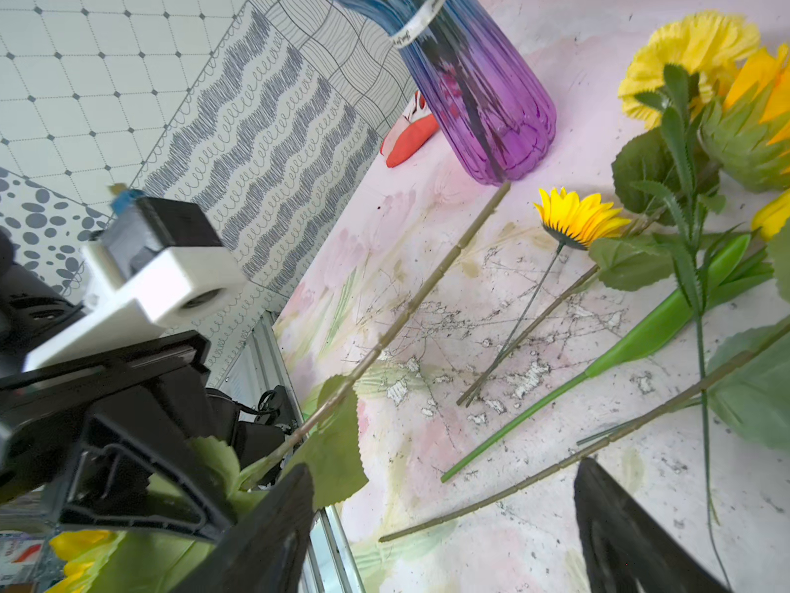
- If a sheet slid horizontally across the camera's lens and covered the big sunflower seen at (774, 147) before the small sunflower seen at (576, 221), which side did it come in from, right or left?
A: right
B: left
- A
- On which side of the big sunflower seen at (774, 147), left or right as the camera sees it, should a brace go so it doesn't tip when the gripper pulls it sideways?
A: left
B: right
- A
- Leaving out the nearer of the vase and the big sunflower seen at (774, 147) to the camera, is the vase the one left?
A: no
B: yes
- B
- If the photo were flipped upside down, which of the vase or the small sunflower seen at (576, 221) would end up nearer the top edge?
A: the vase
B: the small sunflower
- B
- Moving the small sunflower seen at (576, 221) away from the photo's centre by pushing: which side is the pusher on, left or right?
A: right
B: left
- B
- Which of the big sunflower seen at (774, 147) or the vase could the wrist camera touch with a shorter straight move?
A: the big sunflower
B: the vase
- A
